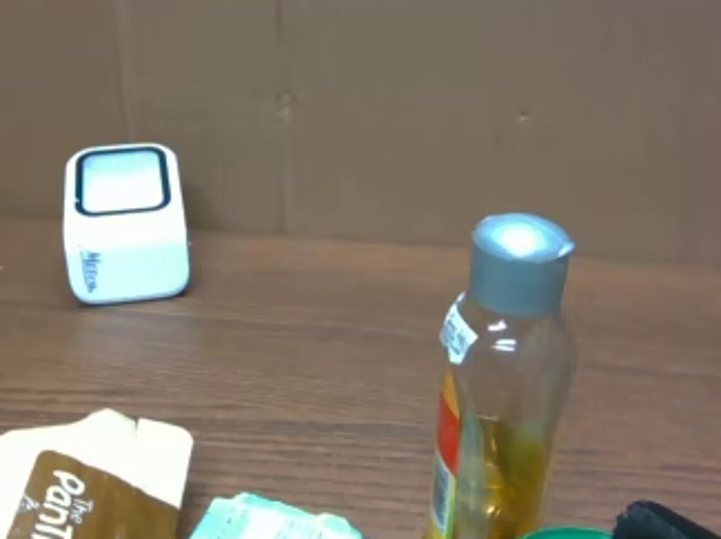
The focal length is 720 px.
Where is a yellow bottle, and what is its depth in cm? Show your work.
Location: (506, 340)
Edges: (439, 402), (559, 413)
Span in the image = √((559 - 439)² + (413 - 402)²) = 121 px
True span ≈ 4.0 cm
Depth = focal length · true span / span in the image = 720 · 4.0 / 121 = 23.8 cm
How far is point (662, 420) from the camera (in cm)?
39.9
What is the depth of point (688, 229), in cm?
55.9
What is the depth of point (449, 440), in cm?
25.9
